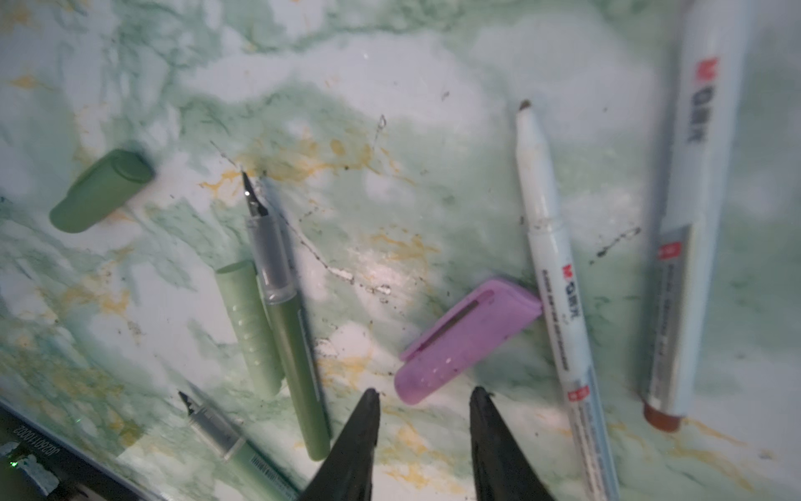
* **the dark green pen at (276, 280) sideways correction:** left by 5 cm
* **the white pen at (549, 239) left-right relation to gripper:** right
* **jaw tips to the dark green pen at (276, 280) forward along the gripper's axis:** 3 cm
* **vertical end effector jog to the dark green pen at (276, 280) in wrist frame:** up by 3 cm
* **the white pen at (549, 239) vertical misalignment, end effector frame:** up by 6 cm
